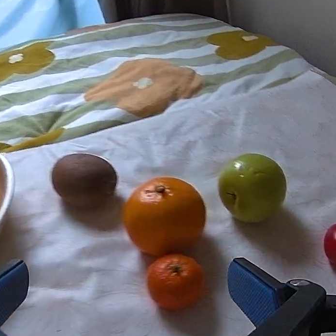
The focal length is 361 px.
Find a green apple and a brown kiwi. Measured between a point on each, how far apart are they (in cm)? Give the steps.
Green apple: pixel (253, 188), depth ≈ 25.4 cm
Brown kiwi: pixel (84, 179), depth ≈ 30.1 cm
Gap in the image plane ≈ 12.9 cm
Depth gap = 30.1 - 25.4 = 4.7 cm
Distance = √(gap in the image plane² + depth gap²) = √(12.9² + 4.7²) = 13.7 cm
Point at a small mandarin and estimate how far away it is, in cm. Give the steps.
Pixel: (175, 280)
Edges: (146, 282), (205, 282)
Apparent size = 205 - 146 = 59 px
Physical size ≈ 3.8 cm
Distance = focal length · physical size / apparent size = 361 · 3.8 / 59 = 23.3 cm
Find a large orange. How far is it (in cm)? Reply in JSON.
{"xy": [165, 214], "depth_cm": 24.3}
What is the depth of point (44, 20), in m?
1.456
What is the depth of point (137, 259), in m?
0.265
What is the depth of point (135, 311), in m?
0.233
